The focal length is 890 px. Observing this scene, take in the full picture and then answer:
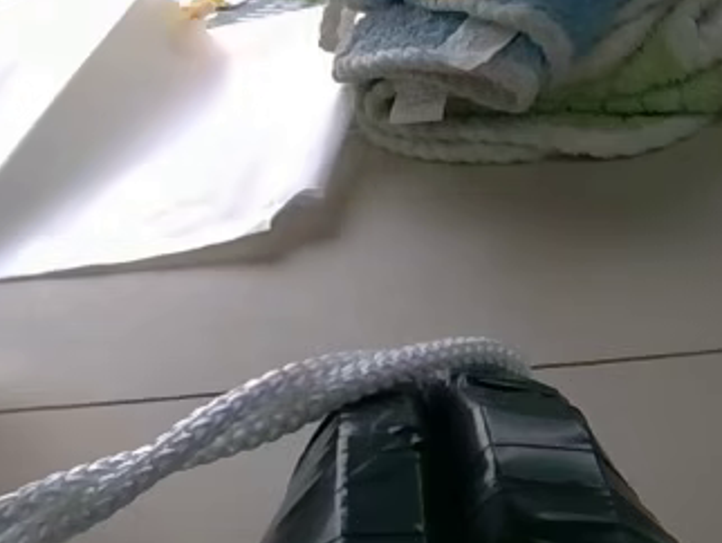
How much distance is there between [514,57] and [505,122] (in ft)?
0.14

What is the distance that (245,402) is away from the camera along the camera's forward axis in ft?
0.27

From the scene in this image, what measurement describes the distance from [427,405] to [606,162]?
0.823ft

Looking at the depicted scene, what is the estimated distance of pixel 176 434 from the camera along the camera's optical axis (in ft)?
0.27

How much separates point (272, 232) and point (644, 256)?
0.452 ft

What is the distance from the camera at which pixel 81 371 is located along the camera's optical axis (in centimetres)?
28.6

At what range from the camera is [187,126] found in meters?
0.40

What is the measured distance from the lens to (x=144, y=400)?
0.26 metres

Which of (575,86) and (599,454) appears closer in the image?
(599,454)

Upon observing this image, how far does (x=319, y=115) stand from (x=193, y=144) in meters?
0.06

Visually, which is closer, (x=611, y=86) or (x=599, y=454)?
(x=599, y=454)

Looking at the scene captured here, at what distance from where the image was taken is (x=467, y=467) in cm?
7.2

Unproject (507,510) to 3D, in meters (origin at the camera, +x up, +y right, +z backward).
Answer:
(-0.017, 0.011, -0.064)

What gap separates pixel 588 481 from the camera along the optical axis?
0.07 m

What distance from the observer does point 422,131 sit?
1.154 ft

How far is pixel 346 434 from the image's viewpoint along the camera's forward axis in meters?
0.07

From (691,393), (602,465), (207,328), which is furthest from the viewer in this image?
(207,328)

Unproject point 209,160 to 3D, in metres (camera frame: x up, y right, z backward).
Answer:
(0.047, -0.064, -0.380)

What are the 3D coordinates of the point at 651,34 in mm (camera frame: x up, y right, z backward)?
(79, 97, -304)

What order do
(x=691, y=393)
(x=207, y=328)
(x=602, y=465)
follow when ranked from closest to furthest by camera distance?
(x=602, y=465) < (x=691, y=393) < (x=207, y=328)

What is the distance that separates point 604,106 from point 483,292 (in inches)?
3.82

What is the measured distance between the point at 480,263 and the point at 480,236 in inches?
0.63
